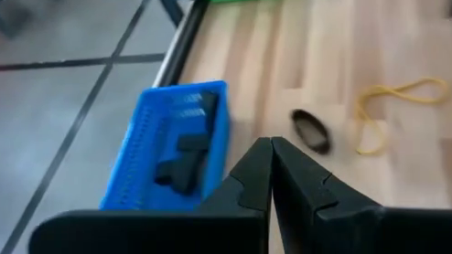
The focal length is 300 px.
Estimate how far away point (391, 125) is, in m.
0.303
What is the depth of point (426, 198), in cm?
25.6
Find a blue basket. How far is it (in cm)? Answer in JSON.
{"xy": [167, 117], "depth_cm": 38.4}
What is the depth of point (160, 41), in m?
2.027
